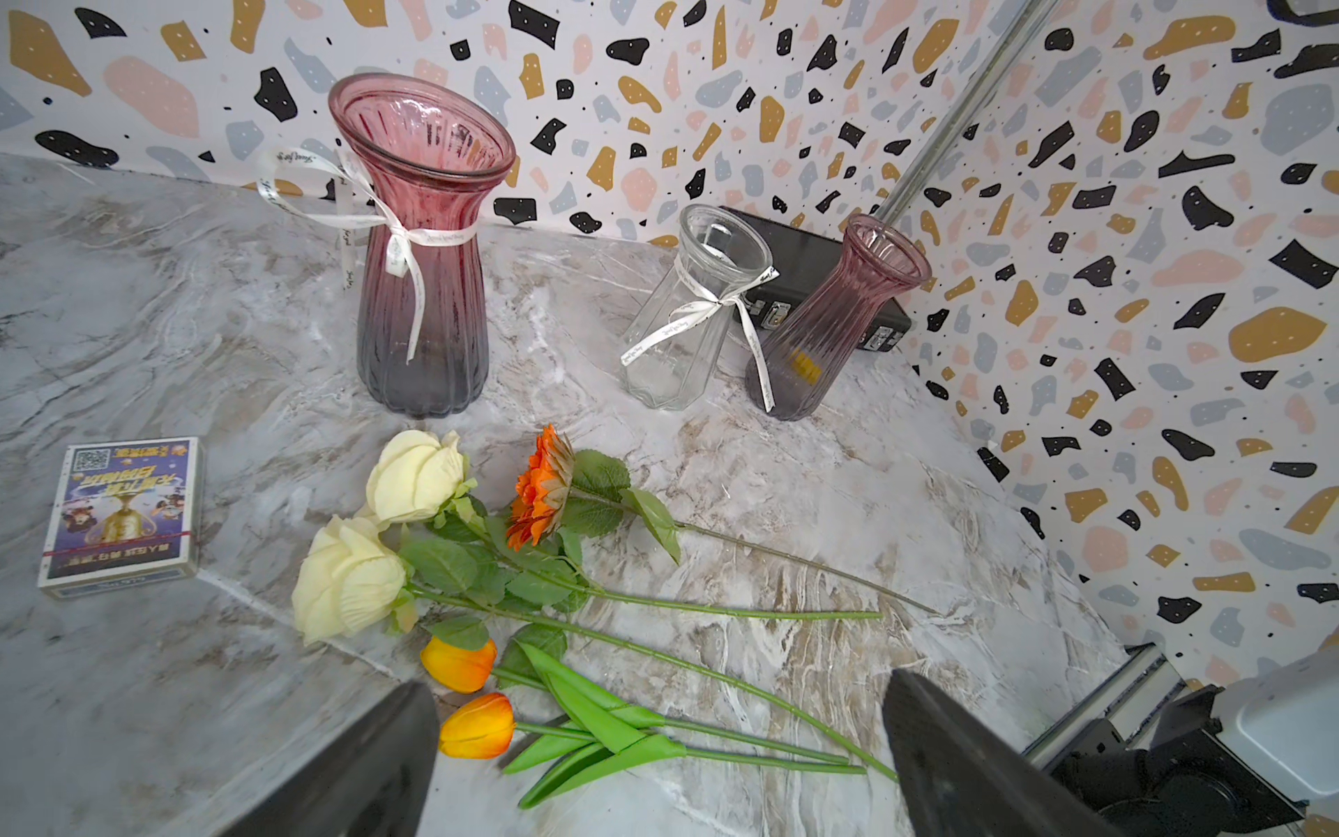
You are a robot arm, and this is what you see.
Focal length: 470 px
Operator: With y measured upward from the image's bottom edge, which of the ribbed pink-red vase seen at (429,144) or the orange daisy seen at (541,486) comes first when sorting by y descending?
A. the ribbed pink-red vase
B. the orange daisy
Robot: A
Operator: In a horizontally flipped, selfie-style version of this photo, is the ribbed pink-red vase on the left or right?
A. right
B. left
Robot: A
Operator: Stitching this image onto the left end of a panorama, would the ribbed pink-red vase sit nearer the stitch line than the far edge?
A. yes
B. no
Robot: B
